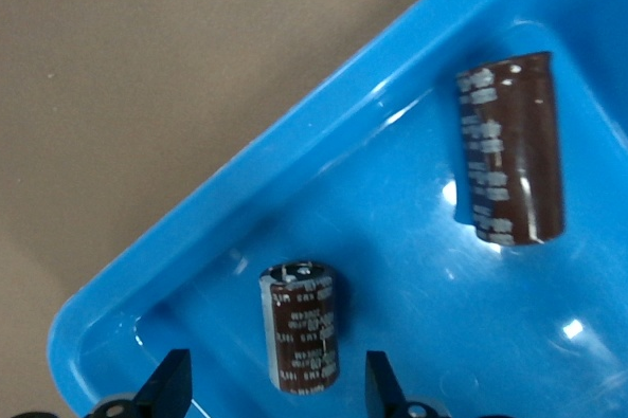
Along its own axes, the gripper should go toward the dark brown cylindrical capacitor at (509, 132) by 7.7 cm to the right and 9.5 cm up.
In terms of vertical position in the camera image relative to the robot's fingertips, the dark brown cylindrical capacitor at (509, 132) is further up.
